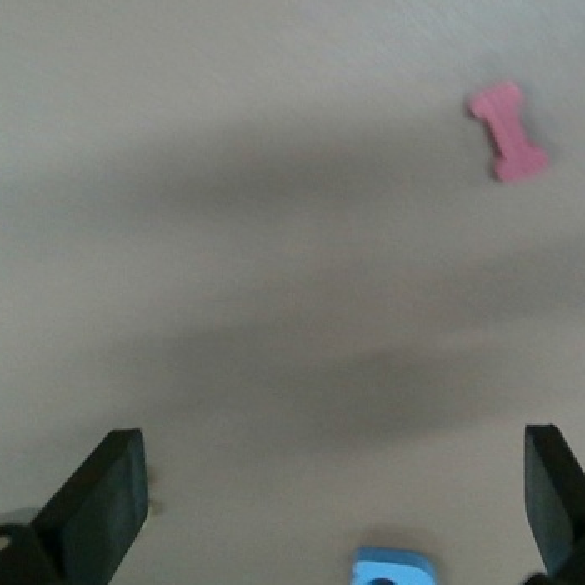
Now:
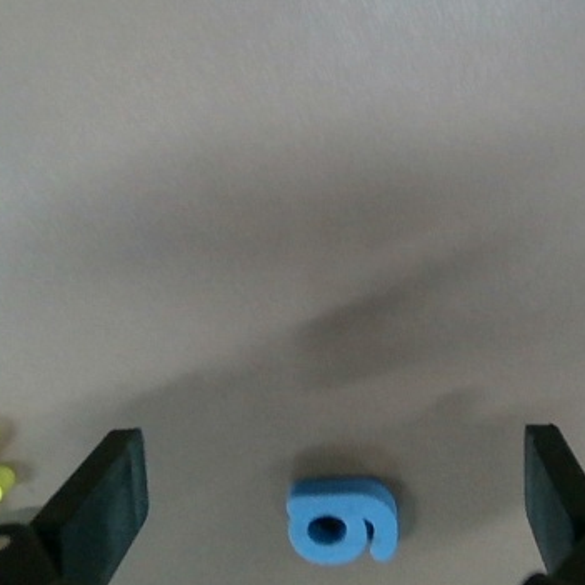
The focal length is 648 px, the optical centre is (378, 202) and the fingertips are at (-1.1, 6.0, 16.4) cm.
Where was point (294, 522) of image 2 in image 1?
[356, 580]
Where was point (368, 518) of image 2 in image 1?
[414, 583]
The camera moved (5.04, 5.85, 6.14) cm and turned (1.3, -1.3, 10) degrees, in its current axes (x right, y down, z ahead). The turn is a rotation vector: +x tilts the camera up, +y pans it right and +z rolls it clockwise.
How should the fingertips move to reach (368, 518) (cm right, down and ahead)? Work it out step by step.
In image 1: (414, 583)
Lens distortion: small
Corrected for the turn = (414, 583) rotated by (-1.3, 1.3, -10) degrees = (497, 590)
Shift in x = 497 - 368 = 129 px
Pixels from centre = 497 - 378 = 119 px
Depth = (focal length * move right - pixels from centre * move ahead) / shift = (648 * 5.04 - 119 * 6.14) / 129 = (3265.92 - 730.66) / 129 = 2535.26 / 129 = 19.7 cm
Right of the camera = (x - centre x) * depth / focal length = (368 - 378) * 19.7 / 648 = -0.3 cm
Down from the camera = (y - centre y) * depth / focal length = (518 - 202) * 19.7 / 648 = 9.6 cm
From the fingertips = (right, down, depth) - fingertips = (-0.3, 9.6, 19.7) - (-1.1, 6.0, 16.4) = (0.8, 3.6, 3.3) cm
If I closed now, would that point be between the fingertips? no
